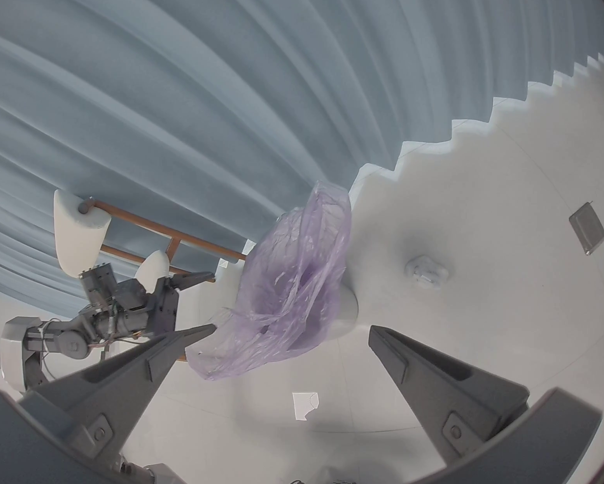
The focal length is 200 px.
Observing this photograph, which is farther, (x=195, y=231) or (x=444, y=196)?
(x=195, y=231)

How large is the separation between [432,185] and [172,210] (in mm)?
890

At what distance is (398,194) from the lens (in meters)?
0.618

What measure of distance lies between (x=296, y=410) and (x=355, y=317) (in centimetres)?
37.3

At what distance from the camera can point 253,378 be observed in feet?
2.286

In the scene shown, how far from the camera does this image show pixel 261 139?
0.534m

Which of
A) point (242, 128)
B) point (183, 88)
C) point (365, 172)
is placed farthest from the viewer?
point (365, 172)

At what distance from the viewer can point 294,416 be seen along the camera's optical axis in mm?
548

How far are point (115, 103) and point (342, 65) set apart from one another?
20.31 inches

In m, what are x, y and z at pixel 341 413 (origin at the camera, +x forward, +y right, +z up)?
(0.483, 0.126, -0.495)

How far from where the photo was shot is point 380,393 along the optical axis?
1.486 ft

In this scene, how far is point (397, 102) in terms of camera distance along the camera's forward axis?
0.446 meters

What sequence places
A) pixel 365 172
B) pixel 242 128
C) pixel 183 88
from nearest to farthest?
pixel 183 88 < pixel 242 128 < pixel 365 172

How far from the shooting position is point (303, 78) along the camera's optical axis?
1.297 feet

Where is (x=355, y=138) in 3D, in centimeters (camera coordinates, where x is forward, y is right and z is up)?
(58.3, 17.3, 31.8)

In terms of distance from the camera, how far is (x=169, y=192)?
524mm

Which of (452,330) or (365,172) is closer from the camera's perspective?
(452,330)

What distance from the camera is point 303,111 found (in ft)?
1.422

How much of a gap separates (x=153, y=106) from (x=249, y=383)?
3.147 ft

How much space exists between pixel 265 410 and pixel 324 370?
0.304m

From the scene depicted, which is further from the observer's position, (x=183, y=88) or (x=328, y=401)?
(x=328, y=401)

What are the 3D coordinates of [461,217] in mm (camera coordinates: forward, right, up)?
(485, 446, 65)

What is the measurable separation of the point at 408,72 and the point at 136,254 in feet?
3.741
